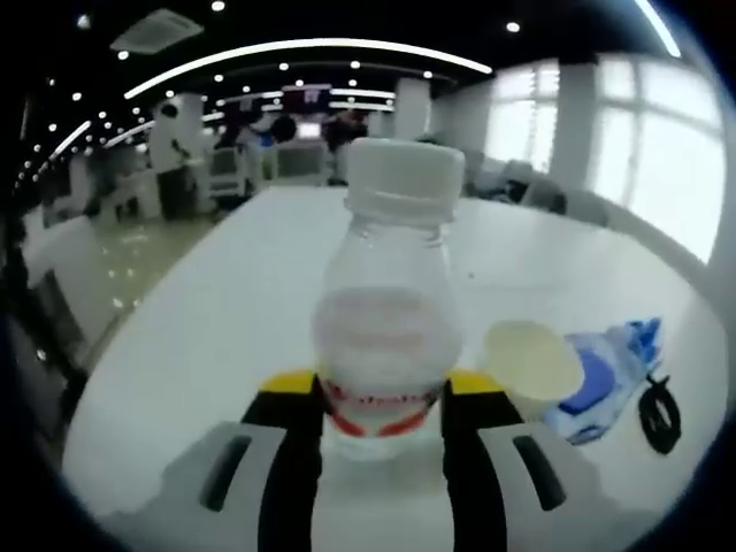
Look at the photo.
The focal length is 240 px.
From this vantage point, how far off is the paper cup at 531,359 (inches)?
about 4.4 inches
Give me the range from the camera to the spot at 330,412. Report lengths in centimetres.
about 9.2 centimetres
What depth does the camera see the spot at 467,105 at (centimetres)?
about 399.8 centimetres
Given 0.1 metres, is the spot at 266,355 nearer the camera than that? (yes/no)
no
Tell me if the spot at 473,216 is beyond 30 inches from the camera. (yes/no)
no
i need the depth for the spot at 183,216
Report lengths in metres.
about 2.401 metres
